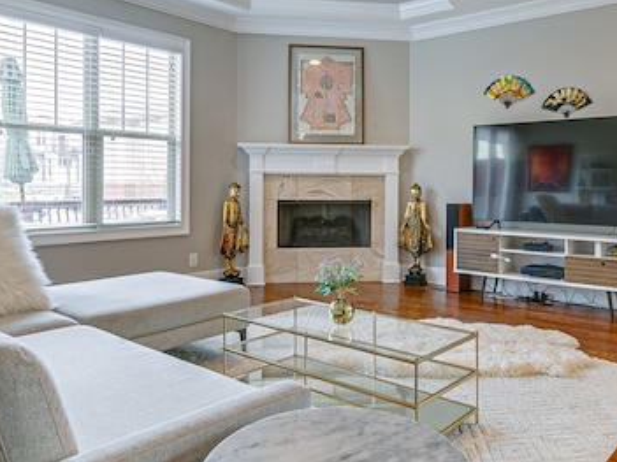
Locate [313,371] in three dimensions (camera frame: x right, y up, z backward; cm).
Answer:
(4, -66, -267)

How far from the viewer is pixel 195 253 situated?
5.65 m

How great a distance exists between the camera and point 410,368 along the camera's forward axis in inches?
117

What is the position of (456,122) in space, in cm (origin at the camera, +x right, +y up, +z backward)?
(154, 113, -537)

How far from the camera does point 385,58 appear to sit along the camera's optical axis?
5.71 m

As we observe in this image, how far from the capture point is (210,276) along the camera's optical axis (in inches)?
227

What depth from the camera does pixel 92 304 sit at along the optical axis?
3018 mm

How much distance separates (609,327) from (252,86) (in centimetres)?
415

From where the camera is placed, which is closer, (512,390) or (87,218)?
(512,390)

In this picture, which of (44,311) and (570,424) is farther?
(44,311)

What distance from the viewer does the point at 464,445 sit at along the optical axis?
2196 mm

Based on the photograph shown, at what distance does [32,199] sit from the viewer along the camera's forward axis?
465 cm

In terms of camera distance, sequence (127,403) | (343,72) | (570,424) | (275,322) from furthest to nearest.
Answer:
(343,72)
(275,322)
(570,424)
(127,403)

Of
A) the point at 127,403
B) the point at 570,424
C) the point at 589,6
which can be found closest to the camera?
the point at 127,403

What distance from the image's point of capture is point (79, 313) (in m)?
2.90

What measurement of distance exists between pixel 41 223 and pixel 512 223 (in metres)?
3.96

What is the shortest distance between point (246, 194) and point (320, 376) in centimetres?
360

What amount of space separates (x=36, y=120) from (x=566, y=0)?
4.53 meters

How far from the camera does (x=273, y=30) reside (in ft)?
18.7

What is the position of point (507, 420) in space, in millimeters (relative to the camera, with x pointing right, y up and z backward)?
(899, -855, -2379)

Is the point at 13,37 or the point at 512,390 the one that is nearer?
the point at 512,390

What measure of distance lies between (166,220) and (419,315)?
102 inches

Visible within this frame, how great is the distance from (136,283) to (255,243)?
96.0 inches
